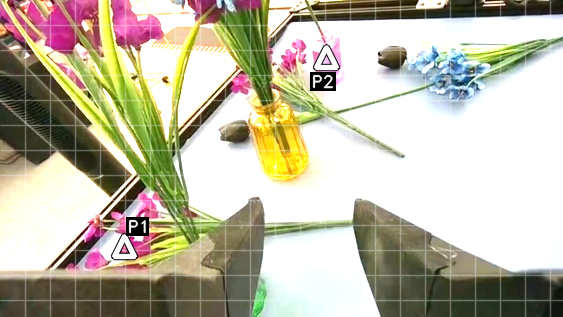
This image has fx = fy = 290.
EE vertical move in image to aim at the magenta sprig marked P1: Down
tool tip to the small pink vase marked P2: 40.2 centimetres
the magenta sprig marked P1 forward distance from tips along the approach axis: 15.7 centimetres
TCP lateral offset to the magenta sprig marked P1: 18.2 centimetres to the left
